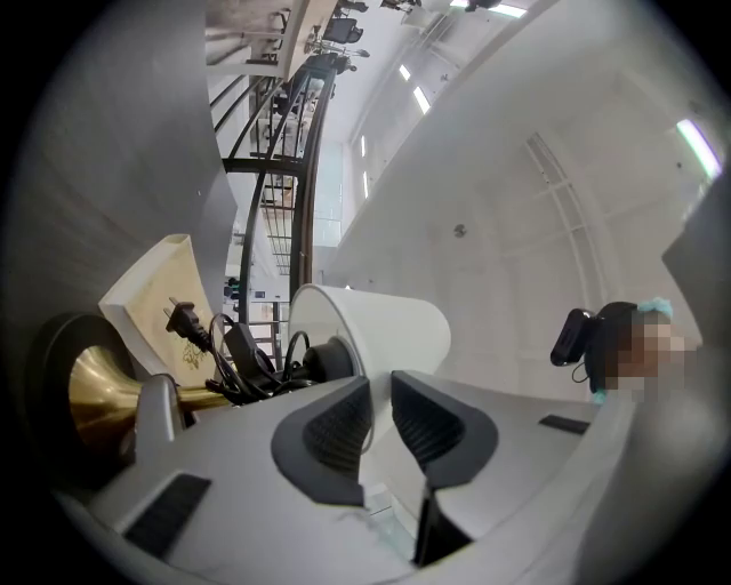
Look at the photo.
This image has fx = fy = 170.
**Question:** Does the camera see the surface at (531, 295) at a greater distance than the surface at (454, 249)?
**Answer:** No

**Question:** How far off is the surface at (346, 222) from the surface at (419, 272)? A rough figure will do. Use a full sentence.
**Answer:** The distance from the surface at (419, 272) to the surface at (346, 222) is 2.8 m.

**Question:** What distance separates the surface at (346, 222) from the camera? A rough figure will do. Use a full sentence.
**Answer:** The distance from the camera to the surface at (346, 222) is 4.9 m.

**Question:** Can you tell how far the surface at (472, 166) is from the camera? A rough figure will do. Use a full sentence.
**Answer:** The distance from the camera to the surface at (472, 166) is 1.9 m.

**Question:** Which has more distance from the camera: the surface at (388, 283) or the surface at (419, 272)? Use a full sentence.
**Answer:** When the surface at (419, 272) and the surface at (388, 283) are compared by camera distance, the farther is the surface at (388, 283).

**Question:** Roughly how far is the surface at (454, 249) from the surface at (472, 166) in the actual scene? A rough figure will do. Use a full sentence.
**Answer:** Measured point to point, the surface at (454, 249) and the surface at (472, 166) are 1.3 m apart.

